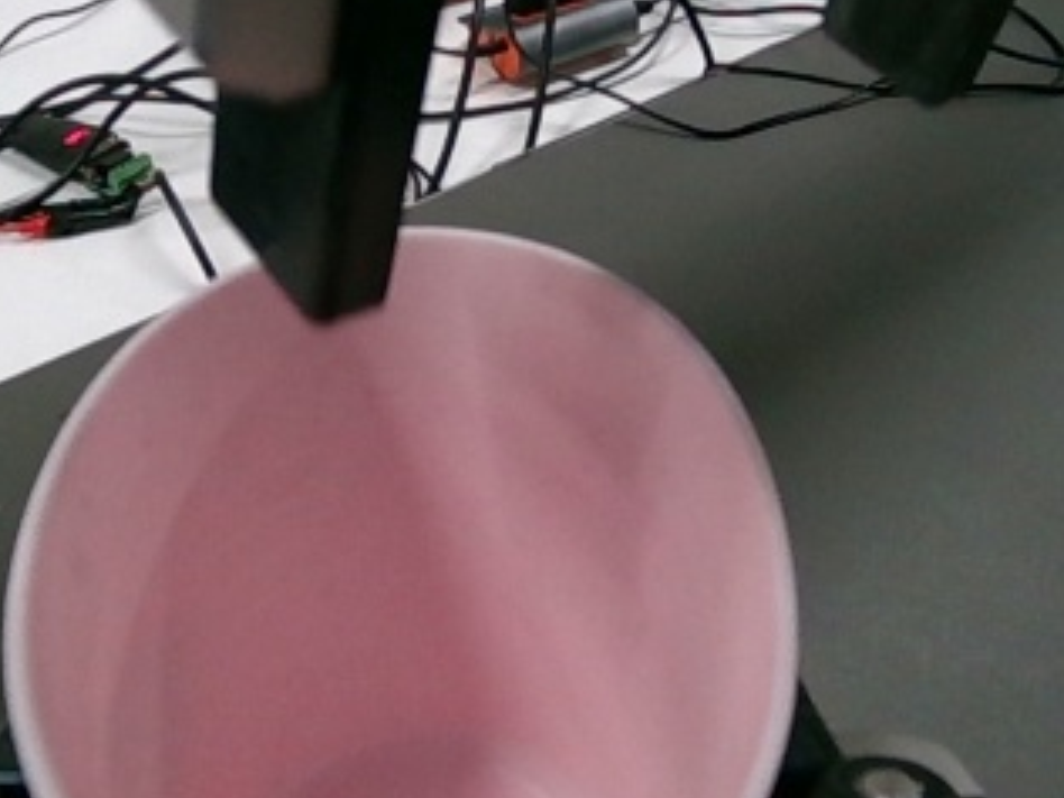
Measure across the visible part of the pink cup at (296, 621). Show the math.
Real size ~ 6.4 cm
Edge pixels: (8, 621), (792, 621)
Size in pixels = 792 - 8 = 784 px
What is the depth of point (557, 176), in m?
0.68
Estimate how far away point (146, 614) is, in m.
0.12
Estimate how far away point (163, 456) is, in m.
0.12
